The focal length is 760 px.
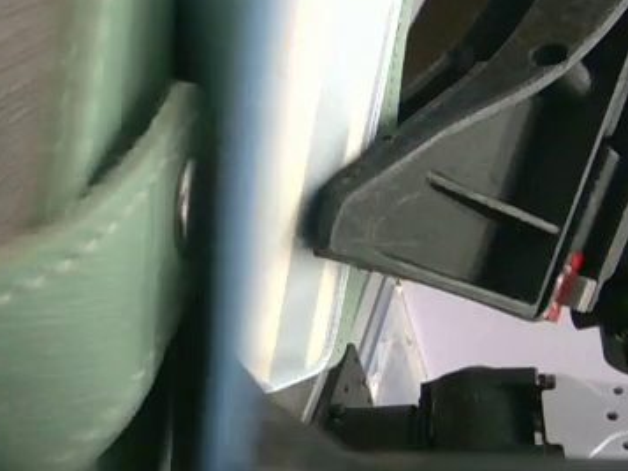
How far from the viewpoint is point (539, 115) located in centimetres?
19.8

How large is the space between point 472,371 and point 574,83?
35.2 centimetres

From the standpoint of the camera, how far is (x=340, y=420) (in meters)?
0.551

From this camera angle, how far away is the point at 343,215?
0.160 metres

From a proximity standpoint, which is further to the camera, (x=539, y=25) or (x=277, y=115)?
(x=539, y=25)

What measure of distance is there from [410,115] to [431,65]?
0.020 metres

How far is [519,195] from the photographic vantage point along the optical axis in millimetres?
199

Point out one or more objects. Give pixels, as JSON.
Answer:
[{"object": "green snap strap", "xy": [34, 327]}, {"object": "clear blue sleeve", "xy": [306, 125]}]

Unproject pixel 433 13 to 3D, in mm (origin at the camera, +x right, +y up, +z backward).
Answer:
(32, 61, -221)

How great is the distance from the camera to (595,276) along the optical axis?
0.711 feet

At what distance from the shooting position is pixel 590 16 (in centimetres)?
19.3

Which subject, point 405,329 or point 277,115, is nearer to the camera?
point 277,115

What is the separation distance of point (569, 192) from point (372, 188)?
58mm

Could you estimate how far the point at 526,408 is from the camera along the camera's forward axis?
503 millimetres

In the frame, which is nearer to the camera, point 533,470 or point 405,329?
point 533,470

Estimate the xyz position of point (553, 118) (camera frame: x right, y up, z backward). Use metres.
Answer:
(0.056, 0.028, -0.198)

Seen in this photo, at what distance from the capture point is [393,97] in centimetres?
17.0
